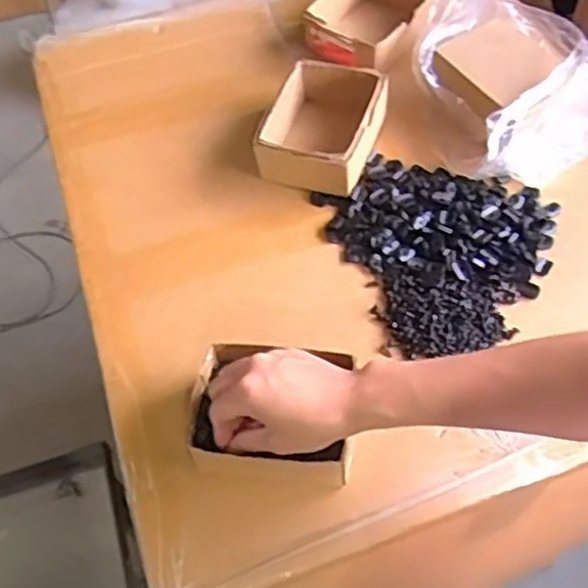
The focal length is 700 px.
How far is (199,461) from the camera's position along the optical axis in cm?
58.2

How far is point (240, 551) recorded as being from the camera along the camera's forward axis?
542 mm

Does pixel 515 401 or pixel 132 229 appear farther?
pixel 132 229

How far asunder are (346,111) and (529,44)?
0.718 feet

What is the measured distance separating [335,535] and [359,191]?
1.145 ft

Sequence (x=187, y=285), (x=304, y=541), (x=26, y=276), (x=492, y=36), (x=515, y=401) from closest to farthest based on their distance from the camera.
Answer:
(x=515, y=401), (x=304, y=541), (x=187, y=285), (x=492, y=36), (x=26, y=276)

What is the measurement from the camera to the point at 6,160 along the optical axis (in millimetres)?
1931

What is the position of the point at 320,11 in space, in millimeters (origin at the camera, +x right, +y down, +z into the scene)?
(33, -347, 870)

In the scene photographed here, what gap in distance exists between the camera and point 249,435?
1.724 feet

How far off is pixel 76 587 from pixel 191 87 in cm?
122.1

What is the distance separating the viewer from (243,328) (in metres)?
0.655

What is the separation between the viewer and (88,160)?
0.770 m

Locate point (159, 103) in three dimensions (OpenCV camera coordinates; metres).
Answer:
(-0.156, -0.220, 0.828)

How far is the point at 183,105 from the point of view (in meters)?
0.827

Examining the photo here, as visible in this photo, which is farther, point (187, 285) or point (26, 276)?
point (26, 276)

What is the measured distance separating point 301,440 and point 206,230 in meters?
0.298

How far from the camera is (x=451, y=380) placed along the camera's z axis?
1.510 feet

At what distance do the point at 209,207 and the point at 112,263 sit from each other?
0.118 meters

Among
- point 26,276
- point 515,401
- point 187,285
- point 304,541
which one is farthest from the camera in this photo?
point 26,276

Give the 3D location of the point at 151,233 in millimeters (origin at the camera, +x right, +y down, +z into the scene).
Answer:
(-143, -61, 718)

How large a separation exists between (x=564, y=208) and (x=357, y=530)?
0.399 meters

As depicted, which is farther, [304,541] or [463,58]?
[463,58]

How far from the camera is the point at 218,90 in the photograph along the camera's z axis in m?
0.837
